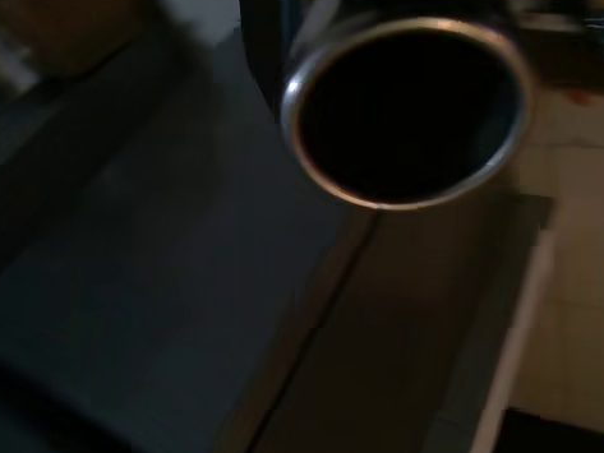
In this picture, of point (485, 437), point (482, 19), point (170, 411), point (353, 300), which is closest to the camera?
point (482, 19)

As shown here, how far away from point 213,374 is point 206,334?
0.167 ft

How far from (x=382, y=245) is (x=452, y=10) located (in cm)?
57.8

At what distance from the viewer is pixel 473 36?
0.072 meters

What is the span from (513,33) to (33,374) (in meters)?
0.687

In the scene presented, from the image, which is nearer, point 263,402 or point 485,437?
point 263,402

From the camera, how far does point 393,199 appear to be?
0.095 meters

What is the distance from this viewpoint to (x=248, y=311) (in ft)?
1.754

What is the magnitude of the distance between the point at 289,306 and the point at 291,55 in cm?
44.7

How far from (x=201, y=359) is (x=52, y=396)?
20.3cm

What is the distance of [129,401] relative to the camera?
0.527 meters

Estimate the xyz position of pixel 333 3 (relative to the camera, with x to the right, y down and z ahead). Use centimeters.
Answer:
(0.5, -3.6, 8.0)

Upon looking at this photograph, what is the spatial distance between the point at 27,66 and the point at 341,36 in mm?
1236

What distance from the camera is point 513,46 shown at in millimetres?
74

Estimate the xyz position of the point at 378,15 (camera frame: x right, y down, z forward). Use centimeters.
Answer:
(1.1, -3.1, 7.4)

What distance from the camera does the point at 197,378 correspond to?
0.510 metres

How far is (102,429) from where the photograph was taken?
0.515 meters

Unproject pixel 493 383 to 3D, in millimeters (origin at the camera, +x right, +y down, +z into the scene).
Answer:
(350, 289, 913)

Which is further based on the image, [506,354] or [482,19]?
[506,354]

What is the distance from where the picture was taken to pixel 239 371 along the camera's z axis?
19.37 inches

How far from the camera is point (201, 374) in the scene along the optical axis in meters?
0.511

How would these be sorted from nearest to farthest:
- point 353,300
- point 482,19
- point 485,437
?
1. point 482,19
2. point 353,300
3. point 485,437

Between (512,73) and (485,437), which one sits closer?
(512,73)
